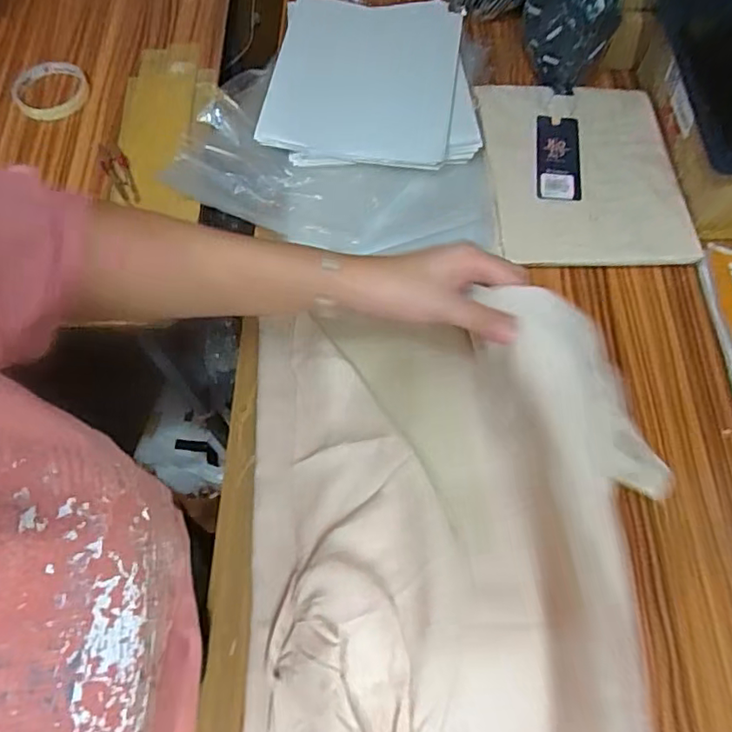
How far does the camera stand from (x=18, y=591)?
0.596 feet

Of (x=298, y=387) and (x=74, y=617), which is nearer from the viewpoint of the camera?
(x=74, y=617)

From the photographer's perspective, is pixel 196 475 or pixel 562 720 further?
pixel 196 475

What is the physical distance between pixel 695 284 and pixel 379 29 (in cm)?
50.8

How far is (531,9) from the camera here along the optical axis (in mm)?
670

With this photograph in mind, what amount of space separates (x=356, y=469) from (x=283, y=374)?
11.6cm

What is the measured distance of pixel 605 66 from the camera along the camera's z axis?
2.433ft

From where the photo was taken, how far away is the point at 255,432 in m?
0.51

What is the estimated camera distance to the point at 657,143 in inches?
25.00

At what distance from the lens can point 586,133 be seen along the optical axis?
0.65 meters

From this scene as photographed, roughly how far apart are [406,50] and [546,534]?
2.050 ft

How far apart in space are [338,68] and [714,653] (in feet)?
2.50

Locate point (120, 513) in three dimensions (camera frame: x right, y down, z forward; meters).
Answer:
(-0.099, 0.060, 0.227)

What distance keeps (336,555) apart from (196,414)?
1.881 ft

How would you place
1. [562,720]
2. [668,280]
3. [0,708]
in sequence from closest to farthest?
[0,708] < [562,720] < [668,280]

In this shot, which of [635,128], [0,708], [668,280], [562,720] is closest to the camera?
[0,708]

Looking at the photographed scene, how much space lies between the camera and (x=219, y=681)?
42.6cm

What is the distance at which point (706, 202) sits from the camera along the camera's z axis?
0.57m

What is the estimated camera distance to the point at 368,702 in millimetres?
418

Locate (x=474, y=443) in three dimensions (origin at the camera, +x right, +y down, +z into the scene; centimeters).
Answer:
(9.4, 6.8, 48.9)

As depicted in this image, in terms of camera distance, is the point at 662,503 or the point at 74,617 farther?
the point at 662,503

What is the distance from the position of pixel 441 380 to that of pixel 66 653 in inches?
14.41

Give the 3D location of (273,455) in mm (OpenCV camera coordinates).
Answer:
(-82, 80, 497)
